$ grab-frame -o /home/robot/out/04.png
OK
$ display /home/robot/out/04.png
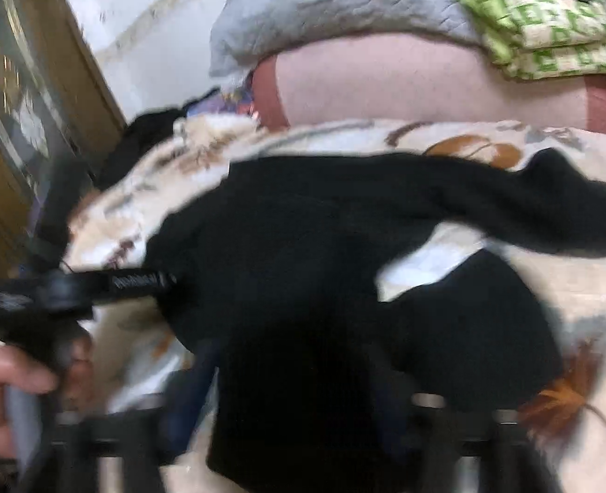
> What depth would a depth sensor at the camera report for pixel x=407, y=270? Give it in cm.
18.7 cm.
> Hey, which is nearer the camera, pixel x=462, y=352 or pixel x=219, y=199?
Pixel x=462, y=352.
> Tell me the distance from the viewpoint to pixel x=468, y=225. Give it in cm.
20.4 cm.
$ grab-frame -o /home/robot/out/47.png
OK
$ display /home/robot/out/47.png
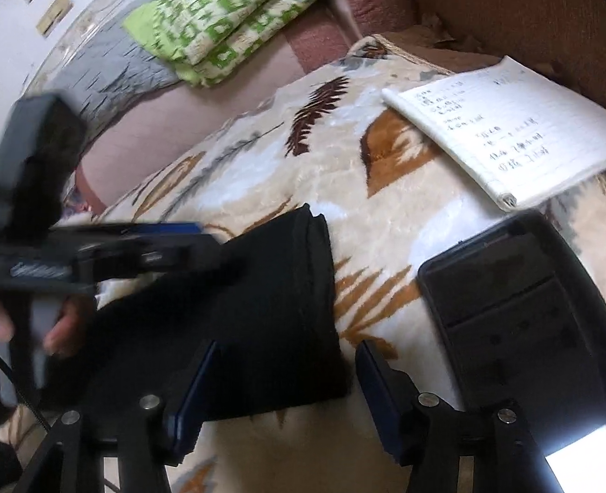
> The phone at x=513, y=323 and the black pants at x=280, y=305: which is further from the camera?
The black pants.
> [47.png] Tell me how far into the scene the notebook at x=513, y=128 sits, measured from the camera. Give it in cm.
15.0 cm.
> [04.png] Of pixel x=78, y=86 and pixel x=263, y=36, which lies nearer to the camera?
Pixel x=263, y=36.
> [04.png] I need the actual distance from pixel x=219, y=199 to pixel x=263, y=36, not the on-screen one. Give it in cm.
40.9 cm.
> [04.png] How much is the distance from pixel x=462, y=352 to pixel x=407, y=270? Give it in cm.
7.5 cm.
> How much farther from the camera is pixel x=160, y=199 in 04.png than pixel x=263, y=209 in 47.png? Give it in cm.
18.9 cm.
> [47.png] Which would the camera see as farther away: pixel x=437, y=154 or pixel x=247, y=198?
Pixel x=247, y=198.
